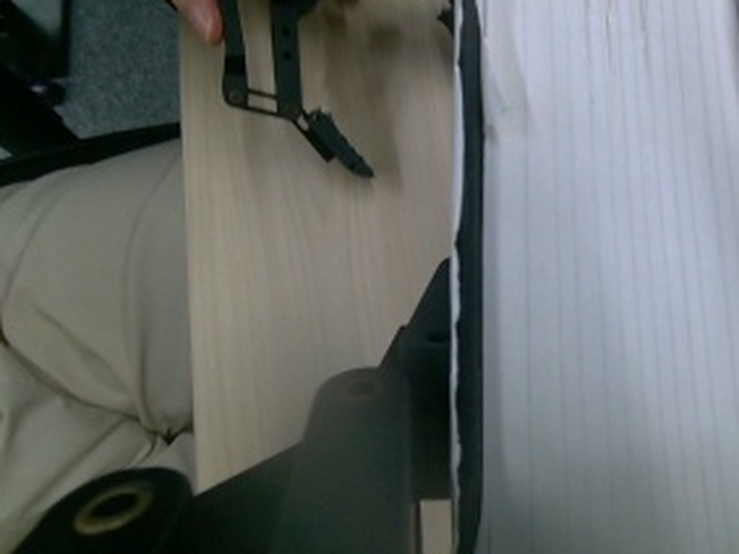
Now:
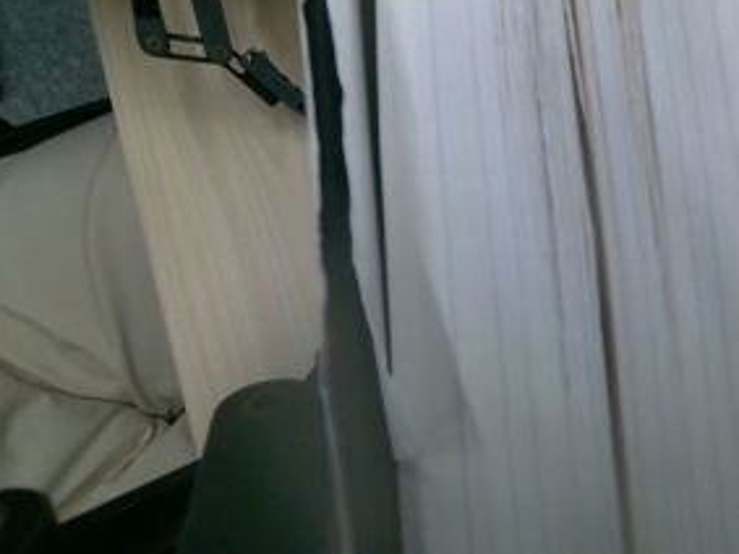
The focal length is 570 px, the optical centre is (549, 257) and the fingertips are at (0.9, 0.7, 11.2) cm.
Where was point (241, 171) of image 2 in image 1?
[287, 216]
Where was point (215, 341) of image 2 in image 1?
[234, 366]
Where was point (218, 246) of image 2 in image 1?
[253, 282]
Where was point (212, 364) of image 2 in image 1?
[227, 388]
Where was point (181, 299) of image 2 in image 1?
[209, 327]
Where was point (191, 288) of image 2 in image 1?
[221, 318]
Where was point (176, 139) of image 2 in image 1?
[233, 181]
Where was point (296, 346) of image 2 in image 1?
[310, 377]
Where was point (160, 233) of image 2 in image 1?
[202, 264]
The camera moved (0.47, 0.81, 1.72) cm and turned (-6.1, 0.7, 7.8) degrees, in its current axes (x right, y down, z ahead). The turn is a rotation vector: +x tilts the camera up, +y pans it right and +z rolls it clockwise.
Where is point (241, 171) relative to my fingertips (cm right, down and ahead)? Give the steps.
Same point in image 1: (287, 216)
Lens distortion: small
With the camera's turn undone = (287, 216) rotated by (6.1, -0.7, -7.8) degrees = (268, 191)
Disparity in x = 268 - 241 = 27 px
Pixels from centre = 268 - 549 = -281 px
Depth = (focal length * move right - pixels from centre * move ahead) / disparity = (570 * 0.47 - (-281) * 1.72) / 27 = (267.9 - (-483.32)) / 27 = 751.22 / 27 = 27.8 cm
Right of the camera ~ -15.2 cm
Down from the camera ~ -4.3 cm
From the fingertips = (right, down, depth) - fingertips = (-15.2, -4.3, 27.8) - (0.9, 0.7, 11.2) = (-16.1, -5.0, 16.6) cm
Is that point where the fingertips would close? no
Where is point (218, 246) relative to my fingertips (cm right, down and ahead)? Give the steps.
Same point in image 1: (253, 282)
Lens distortion: small
With the camera's turn undone = (253, 282) rotated by (6.1, -0.7, -7.8) degrees = (247, 262)
Disparity in x = 247 - 218 = 29 px
Pixels from centre = 247 - 549 = -302 px
Depth = (focal length * move right - pixels from centre * move ahead) / disparity = (570 * 0.47 - (-302) * 1.72) / 29 = (267.9 - (-519.44)) / 29 = 787.34 / 29 = 27.1 cm
Right of the camera ~ -15.9 cm
Down from the camera ~ -0.5 cm
From the fingertips = (right, down, depth) - fingertips = (-15.9, -0.5, 27.1) - (0.9, 0.7, 11.2) = (-16.8, -1.2, 15.9) cm
Is that point where the fingertips would close? no
